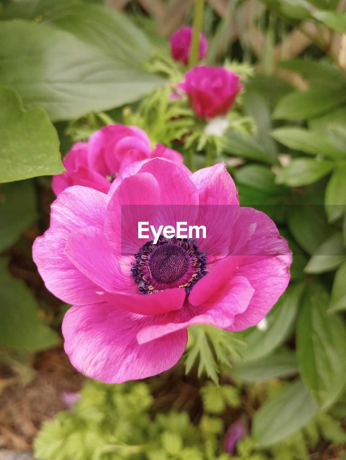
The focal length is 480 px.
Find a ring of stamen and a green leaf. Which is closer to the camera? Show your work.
Ring of stamen: pixel (168, 265), depth ~ 15.4 cm
Green leaf: pixel (275, 325), depth ~ 23.2 cm
Depths: 15.4 < 23.2
Closer: ring of stamen
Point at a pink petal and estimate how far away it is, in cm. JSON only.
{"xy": [116, 344], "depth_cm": 12.9}
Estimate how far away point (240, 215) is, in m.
0.136
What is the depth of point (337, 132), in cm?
24.1
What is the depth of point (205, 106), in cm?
21.1
